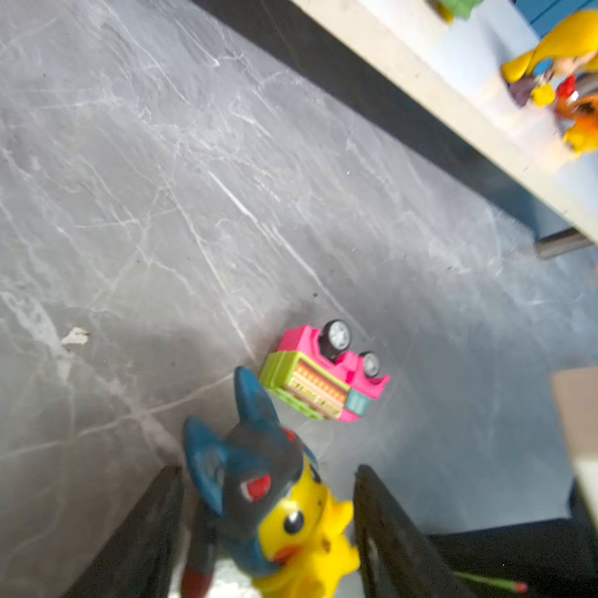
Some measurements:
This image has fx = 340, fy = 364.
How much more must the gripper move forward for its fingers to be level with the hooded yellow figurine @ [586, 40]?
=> 7.1 inches
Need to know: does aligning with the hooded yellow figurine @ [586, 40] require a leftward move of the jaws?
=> no
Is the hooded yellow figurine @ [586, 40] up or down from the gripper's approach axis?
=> up
